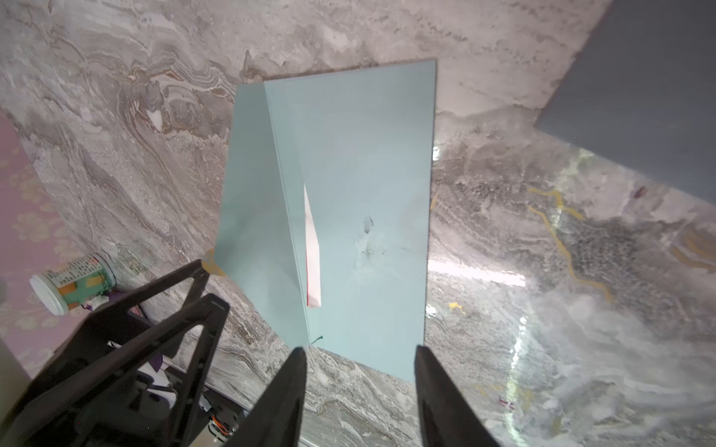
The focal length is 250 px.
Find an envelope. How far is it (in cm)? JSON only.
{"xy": [332, 138], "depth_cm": 16.4}
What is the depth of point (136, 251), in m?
0.356
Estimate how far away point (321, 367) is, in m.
0.264
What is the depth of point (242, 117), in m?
0.189
